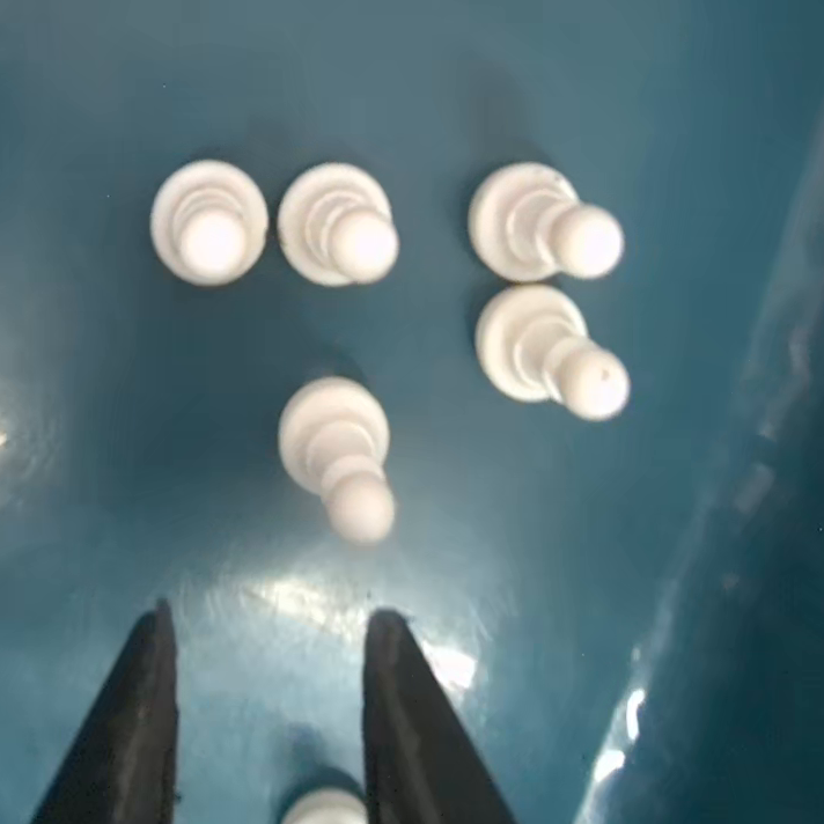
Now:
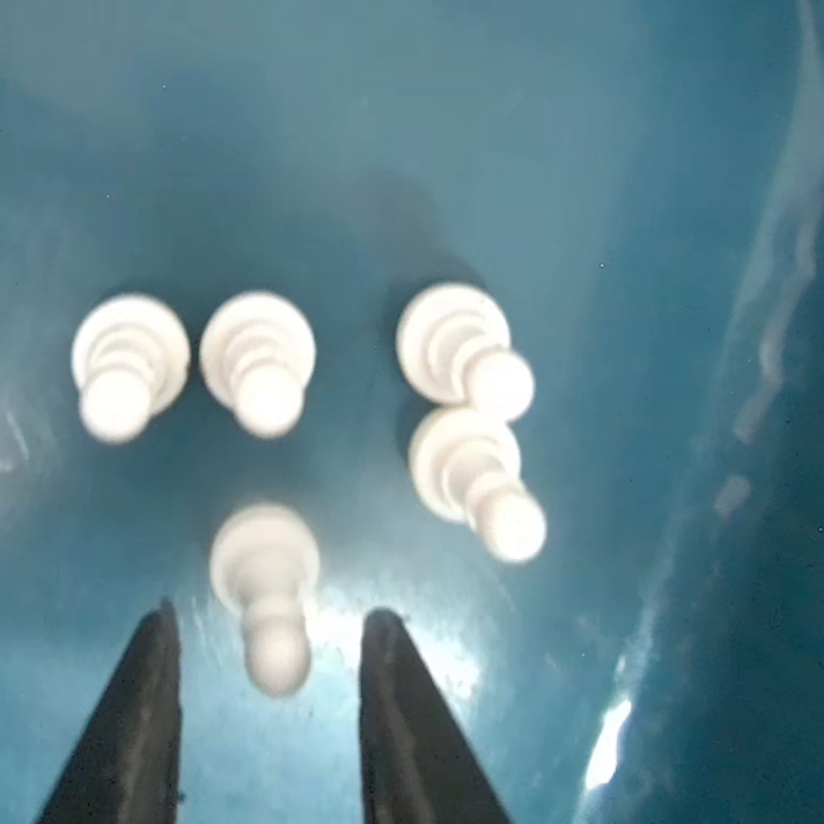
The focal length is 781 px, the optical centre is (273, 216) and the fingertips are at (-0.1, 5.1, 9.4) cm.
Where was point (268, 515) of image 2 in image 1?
[339, 386]
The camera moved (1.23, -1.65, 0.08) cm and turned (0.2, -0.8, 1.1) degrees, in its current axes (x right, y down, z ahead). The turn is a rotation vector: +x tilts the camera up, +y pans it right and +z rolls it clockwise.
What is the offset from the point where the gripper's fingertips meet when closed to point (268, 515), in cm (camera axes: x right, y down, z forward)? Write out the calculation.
Same point in image 1: (339, 386)
Lens distortion: small
Corrected for the turn = (339, 386) rotated by (-0.2, 0.8, -1.1) degrees = (353, 388)
Shift in y = 388 - 515 = -127 px
Pixels from centre = 388 - 216 = 172 px
Depth = (focal length × move down - pixels from centre × move ahead) / shift = (781 × (-1.65) - 172 × 0.08) / (-127) = (-1288.65 - 13.76) / (-127) = -1302.41 / (-127) = 10.3 cm
Right of the camera ≈ -0.1 cm
Down from the camera ≈ 3.7 cm
From the fingertips = (right, down, depth) - fingertips = (-0.1, 3.7, 10.3) - (-0.1, 5.1, 9.4) = (0.0, -1.4, 0.9) cm
Between the fingers? maybe
